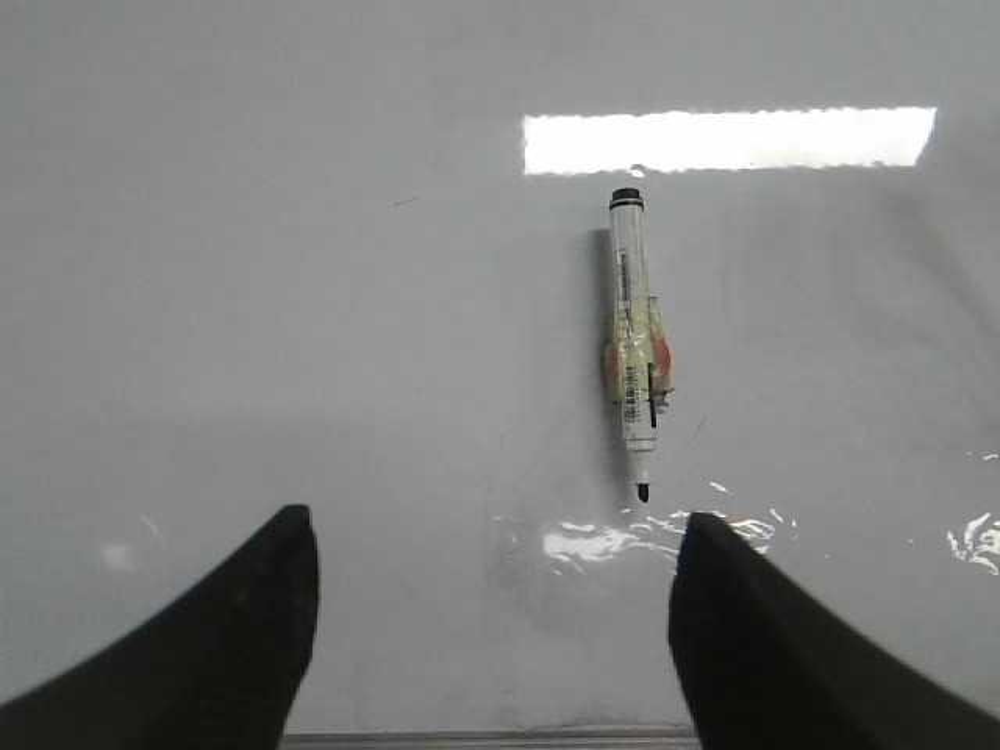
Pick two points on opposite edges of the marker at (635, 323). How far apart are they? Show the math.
Actual size: about 13.6 cm
Edge pixels: (629, 188), (644, 500)
Apparent size = sqrt((644 - 629)^2 + (500 - 188)^2) = 312 px
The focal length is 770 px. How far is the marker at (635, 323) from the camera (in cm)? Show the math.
Depth = focal length * actual size / apparent size = 770 * 13.6 / 312 = 33.6 cm
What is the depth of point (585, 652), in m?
0.330
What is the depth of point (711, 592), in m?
0.100
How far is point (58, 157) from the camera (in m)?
0.359
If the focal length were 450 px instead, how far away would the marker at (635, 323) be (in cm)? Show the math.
Depth = focal length * actual size / apparent size = 450 * 13.6 / 312 = 19.6 cm
